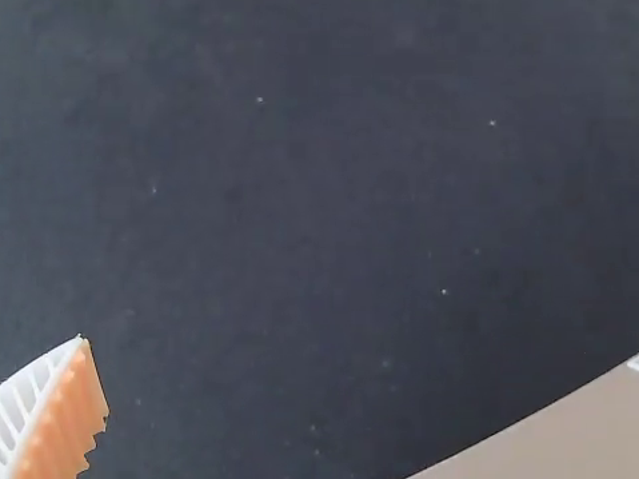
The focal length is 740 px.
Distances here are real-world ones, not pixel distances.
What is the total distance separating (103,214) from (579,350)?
0.769ft

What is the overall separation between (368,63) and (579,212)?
0.139 metres

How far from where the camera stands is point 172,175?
360 mm

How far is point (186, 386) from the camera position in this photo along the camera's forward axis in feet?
1.005

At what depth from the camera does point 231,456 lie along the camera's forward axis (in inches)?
11.43

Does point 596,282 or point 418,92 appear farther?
point 418,92

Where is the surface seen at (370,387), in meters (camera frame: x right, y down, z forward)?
(0.021, 0.062, 0.303)

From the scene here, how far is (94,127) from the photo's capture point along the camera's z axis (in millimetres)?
378

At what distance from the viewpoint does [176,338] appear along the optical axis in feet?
1.040

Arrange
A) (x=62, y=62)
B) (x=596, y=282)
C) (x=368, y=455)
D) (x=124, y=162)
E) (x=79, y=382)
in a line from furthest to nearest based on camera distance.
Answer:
(x=62, y=62) → (x=124, y=162) → (x=596, y=282) → (x=368, y=455) → (x=79, y=382)

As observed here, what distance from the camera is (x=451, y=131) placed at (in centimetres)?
36.6

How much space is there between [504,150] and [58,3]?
0.300m

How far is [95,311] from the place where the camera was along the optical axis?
0.325 meters

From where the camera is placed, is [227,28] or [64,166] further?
[227,28]

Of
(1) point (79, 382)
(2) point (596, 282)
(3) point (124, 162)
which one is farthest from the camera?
(3) point (124, 162)

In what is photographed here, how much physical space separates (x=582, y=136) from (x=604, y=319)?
0.104m

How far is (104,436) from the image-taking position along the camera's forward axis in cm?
29.6

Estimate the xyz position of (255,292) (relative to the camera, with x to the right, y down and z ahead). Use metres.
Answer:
(-0.029, 0.024, 0.327)

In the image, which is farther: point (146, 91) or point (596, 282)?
point (146, 91)

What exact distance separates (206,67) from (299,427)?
0.676ft

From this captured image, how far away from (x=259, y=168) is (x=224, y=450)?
0.139 metres

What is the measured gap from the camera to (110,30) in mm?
416

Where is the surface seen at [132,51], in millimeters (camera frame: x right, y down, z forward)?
(-111, -109, 405)
